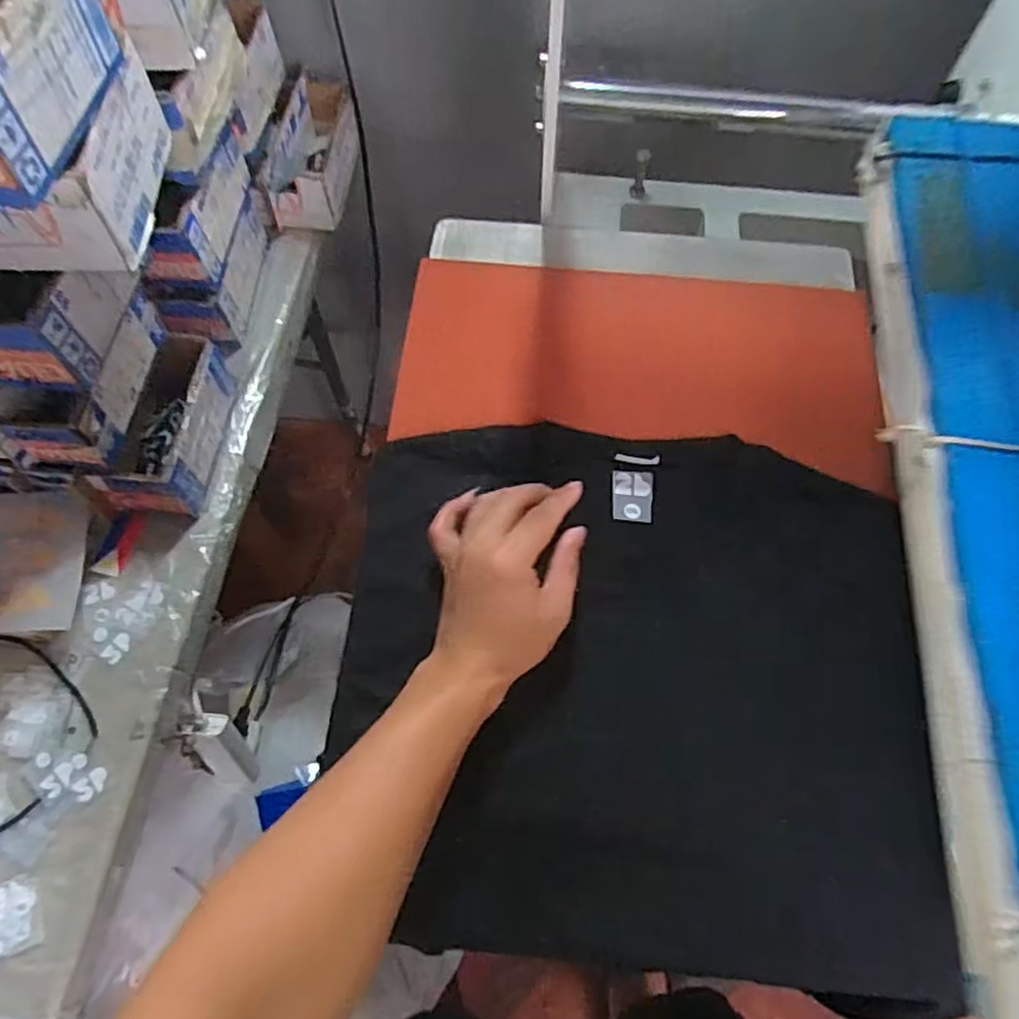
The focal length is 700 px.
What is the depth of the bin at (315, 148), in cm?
81.9
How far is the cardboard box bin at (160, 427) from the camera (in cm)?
66.9
